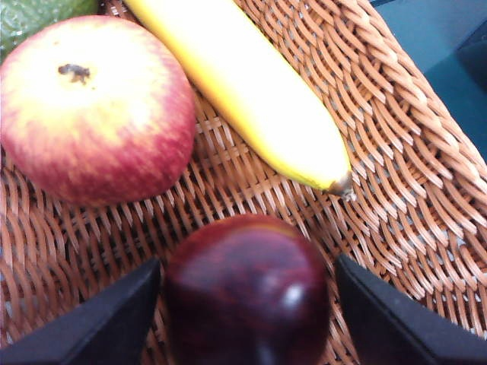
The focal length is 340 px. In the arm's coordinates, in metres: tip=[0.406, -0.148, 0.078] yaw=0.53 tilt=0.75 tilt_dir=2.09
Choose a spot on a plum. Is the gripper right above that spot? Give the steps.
Plum: pixel (247, 292)
Going straight down, the gripper lands at: (252, 265)
Error right in the image ≈ -0.002 m
Error up in the image ≈ -0.011 m
Image right, in the arm's axes = (cos(yaw), sin(yaw)) = (cos(0.53), sin(0.53)) = (0.863, 0.506)
Image up, in the arm's axes = (-sin(yaw), cos(yaw)) = (-0.506, 0.863)
Move = error right × image right + error up × image up = -0.002 × (0.863, 0.506) + (-0.011) × (-0.506, 0.863) = (0.004, -0.011) m
Target = tip + move = (0.406, -0.148) + (0.004, -0.011) = (0.410, -0.159) m
Length of the move = √(0.004² + (-0.011)²) = 0.012 m
Lined up (within 0.02 m)? 0.012 < 0.02, so yes
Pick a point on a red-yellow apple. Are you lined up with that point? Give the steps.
Red-yellow apple: pixel (95, 106)
Going straight down, the gripper lands at: (252, 265)
Error right in the image ≈ -0.051 m
Error up in the image ≈ 0.045 m
Image right, in the arm's axes = (cos(yaw), sin(yaw)) = (cos(0.53), sin(0.53)) = (0.863, 0.506)
Image up, in the arm's axes = (-sin(yaw), cos(yaw)) = (-0.506, 0.863)
Move = error right × image right + error up × image up = -0.051 × (0.863, 0.506) + 0.045 × (-0.506, 0.863) = (-0.067, 0.013) m
Target = tip + move = (0.406, -0.148) + (-0.067, 0.013) = (0.339, -0.135) m
Length of the move = √((-0.067)² + 0.013²) = 0.068 m
Lined up (within 0.02 m)? 0.068 ≥ 0.02, so no
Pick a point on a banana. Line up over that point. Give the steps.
Banana: pixel (251, 99)
Going straight down, the gripper lands at: (252, 265)
Error right in the image ≈ 0.000 m
Error up in the image ≈ 0.069 m
Image right, in the arm's axes = (cos(yaw), sin(yaw)) = (cos(0.53), sin(0.53)) = (0.863, 0.506)
Image up, in the arm's axes = (-sin(yaw), cos(yaw)) = (-0.506, 0.863)
Move = error right × image right + error up × image up = 0.000 × (0.863, 0.506) + 0.069 × (-0.506, 0.863) = (-0.035, 0.060) m
Target = tip + move = (0.406, -0.148) + (-0.035, 0.060) = (0.371, -0.088) m
Length of the move = √((-0.035)² + 0.060²) = 0.069 m
Already lined up (within 0.02 m)? 0.069 ≥ 0.02, so no
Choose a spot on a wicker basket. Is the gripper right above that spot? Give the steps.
Wicker basket: pixel (411, 183)
Going straight down, the gripper lands at: (252, 265)
Error right in the image ≈ 0.064 m
Error up in the image ≈ 0.033 m
Image right, in the arm's axes = (cos(yaw), sin(yaw)) = (cos(0.53), sin(0.53)) = (0.863, 0.506)
Image up, in the arm's axes = (-sin(yaw), cos(yaw)) = (-0.506, 0.863)
Move = error right × image right + error up × image up = 0.064 × (0.863, 0.506) + 0.033 × (-0.506, 0.863) = (0.039, 0.061) m
Target = tip + move = (0.406, -0.148) + (0.039, 0.061) = (0.445, -0.087) m
Length of the move = √(0.039² + 0.061²) = 0.072 m
Lined up (within 0.02 m)? 0.072 ≥ 0.02, so no
